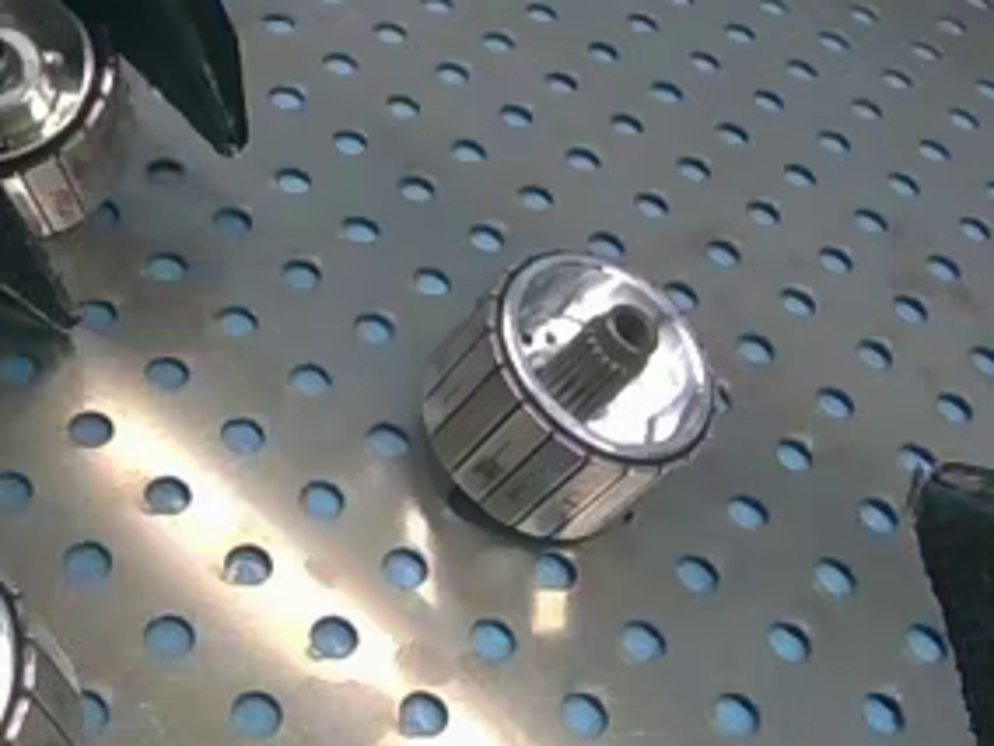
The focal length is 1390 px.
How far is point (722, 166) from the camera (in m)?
0.306
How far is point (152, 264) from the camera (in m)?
0.259
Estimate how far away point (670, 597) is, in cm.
23.4
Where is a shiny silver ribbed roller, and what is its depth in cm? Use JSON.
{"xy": [568, 394], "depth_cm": 22.1}
